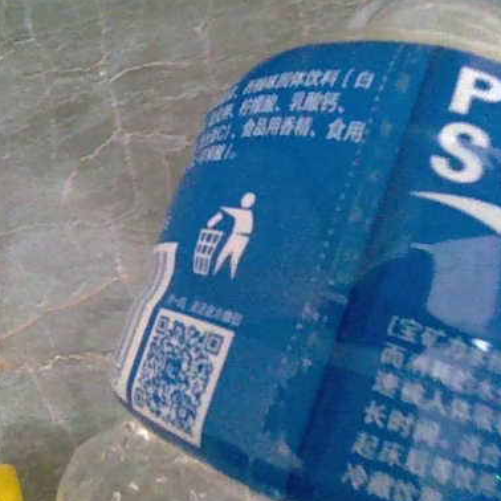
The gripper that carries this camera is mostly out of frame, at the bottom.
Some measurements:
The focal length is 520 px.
The Pocari Sweat bottle sideways from the fingers: how far? Roughly is fine.
13 millimeters to the right
From the camera, how far is the Pocari Sweat bottle? Roughly is fine.
Approximately 56 millimeters
